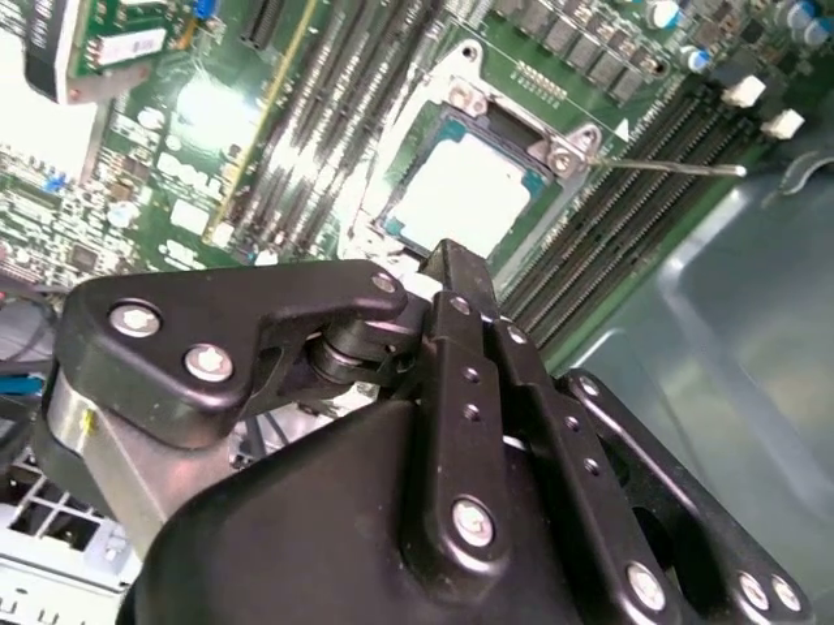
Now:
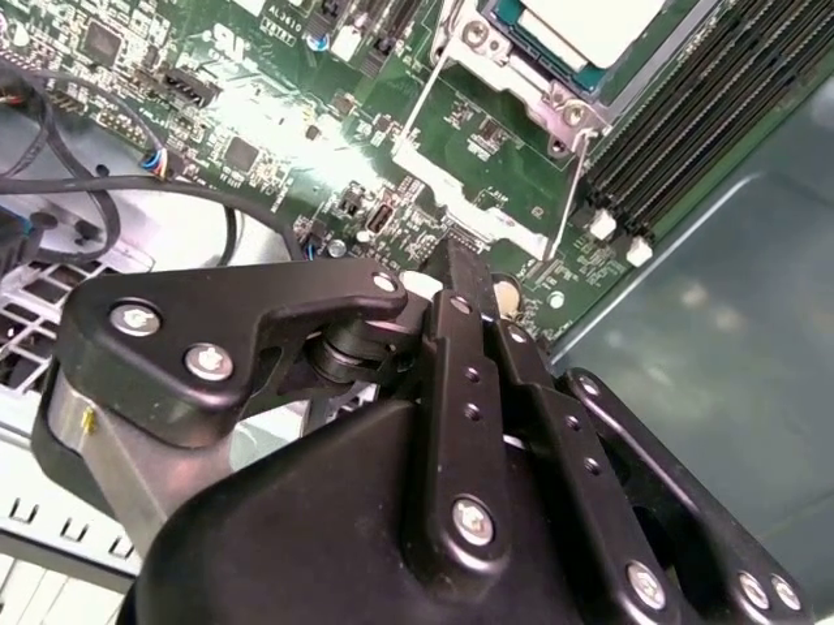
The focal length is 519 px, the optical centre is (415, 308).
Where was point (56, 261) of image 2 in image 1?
hidden
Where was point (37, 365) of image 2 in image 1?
[50, 510]
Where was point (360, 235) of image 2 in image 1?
hidden
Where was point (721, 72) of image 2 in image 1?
[579, 254]
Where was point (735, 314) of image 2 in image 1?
hidden
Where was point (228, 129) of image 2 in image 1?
hidden
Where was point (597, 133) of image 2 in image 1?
hidden
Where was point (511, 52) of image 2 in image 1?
[402, 252]
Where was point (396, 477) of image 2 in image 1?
on the gripper
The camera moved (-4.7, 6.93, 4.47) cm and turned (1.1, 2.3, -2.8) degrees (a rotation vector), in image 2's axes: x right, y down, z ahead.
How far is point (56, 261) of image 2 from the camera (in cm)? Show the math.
Same point in image 1: hidden, so can't triangulate
Depth by eye ≈ 21.8 cm
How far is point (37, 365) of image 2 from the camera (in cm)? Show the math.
Same point in image 1: (50, 510)
Lens distortion: small
Corrected for the turn = (50, 510) rotated by (-1.1, -2.3, 2.8) degrees = (5, 509)
Disparity in y = 509 - 365 = 144 px
Pixels from centre = 509 - 308 = 201 px
Depth = (focal length × move down - pixels from centre × move ahead) / disparity = (519 × 6.93 - 201 × 4.47) / 144 = (3596.67 - 898.47) / 144 = 2698.2 / 144 = 18.7 cm
